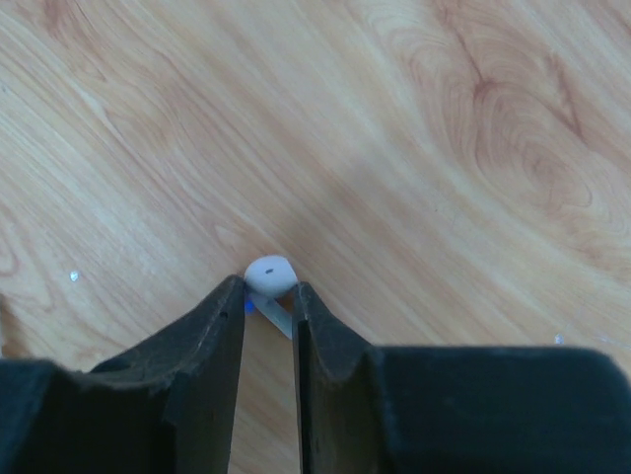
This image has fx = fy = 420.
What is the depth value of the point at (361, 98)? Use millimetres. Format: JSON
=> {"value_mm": 158}
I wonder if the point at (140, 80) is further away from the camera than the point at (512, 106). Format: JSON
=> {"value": false}
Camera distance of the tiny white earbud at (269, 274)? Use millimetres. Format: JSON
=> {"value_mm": 147}
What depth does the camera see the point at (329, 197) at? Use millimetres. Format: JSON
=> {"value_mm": 156}
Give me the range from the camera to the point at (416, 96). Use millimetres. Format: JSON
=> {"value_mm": 161}
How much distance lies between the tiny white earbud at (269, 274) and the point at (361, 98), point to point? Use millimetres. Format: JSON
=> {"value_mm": 73}
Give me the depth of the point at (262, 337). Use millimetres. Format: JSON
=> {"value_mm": 154}
